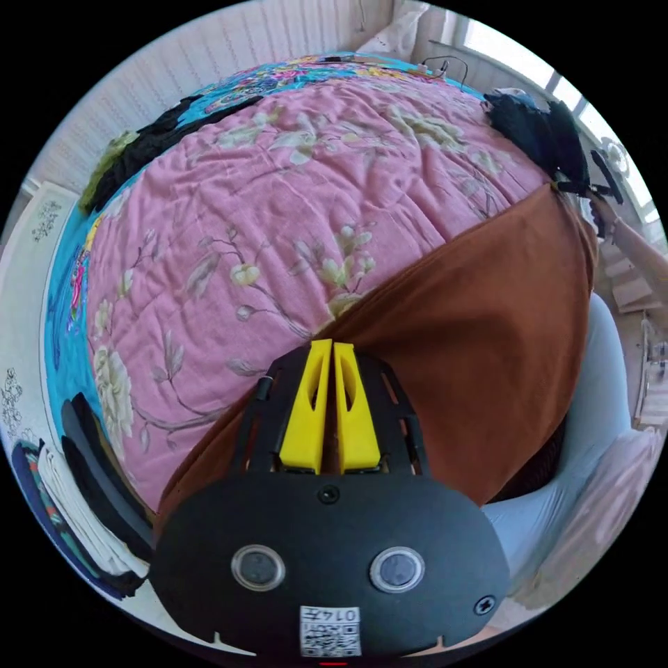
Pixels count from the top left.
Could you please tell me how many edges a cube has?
A cube has 12 edges.
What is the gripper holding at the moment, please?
It is holding a piece of brown fabric.
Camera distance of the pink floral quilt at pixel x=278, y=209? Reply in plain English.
Measured from the camera, the pink floral quilt at pixel x=278, y=209 is 18.7 cm away.
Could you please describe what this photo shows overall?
A black gripper with yellow fingers is holding brown fabric above a bed with a pink floral quilt. Dark clothes and other folded fabrics lie around the edges of the bed. On the right, part of a person's arm and a leg in light blue are visible, with windows behind.
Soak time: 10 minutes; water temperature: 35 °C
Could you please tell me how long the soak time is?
The soak time is 10 minutes.
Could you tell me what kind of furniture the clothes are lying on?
A bed.
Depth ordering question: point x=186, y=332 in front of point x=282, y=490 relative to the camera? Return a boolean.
False
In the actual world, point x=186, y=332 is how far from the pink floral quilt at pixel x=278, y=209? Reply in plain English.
In the real scene, point x=186, y=332 and the pink floral quilt at pixel x=278, y=209 are separated by 17.0 cm, point to point.
